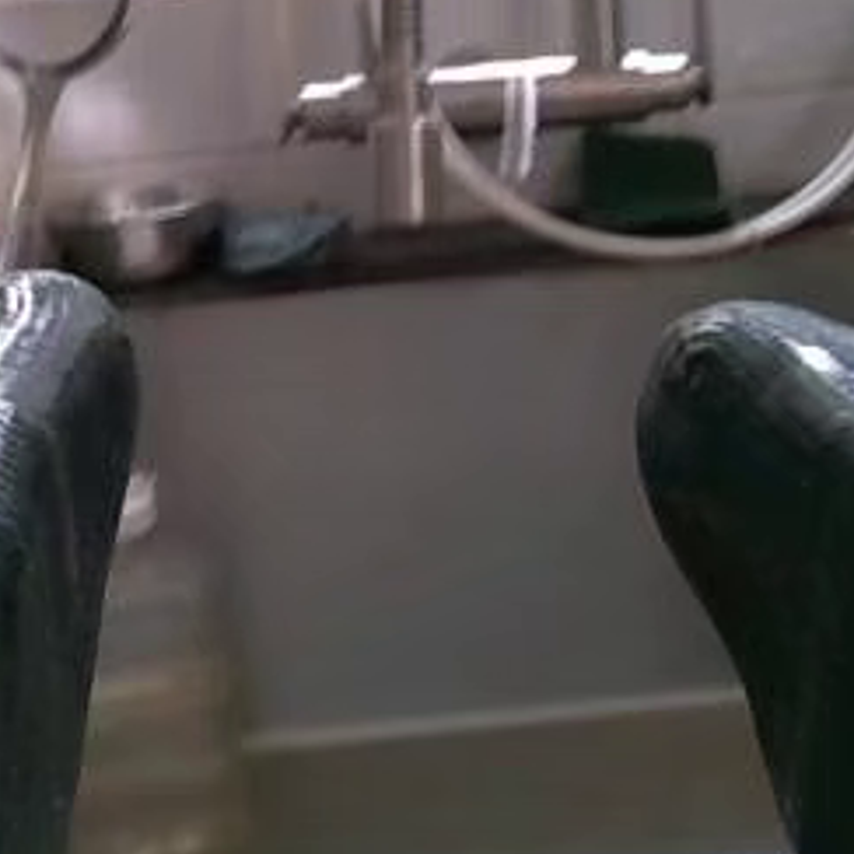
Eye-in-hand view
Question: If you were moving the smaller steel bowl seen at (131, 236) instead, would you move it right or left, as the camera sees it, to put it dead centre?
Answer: Right.

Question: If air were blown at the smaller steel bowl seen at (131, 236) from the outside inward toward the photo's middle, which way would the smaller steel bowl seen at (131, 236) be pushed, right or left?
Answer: Right.

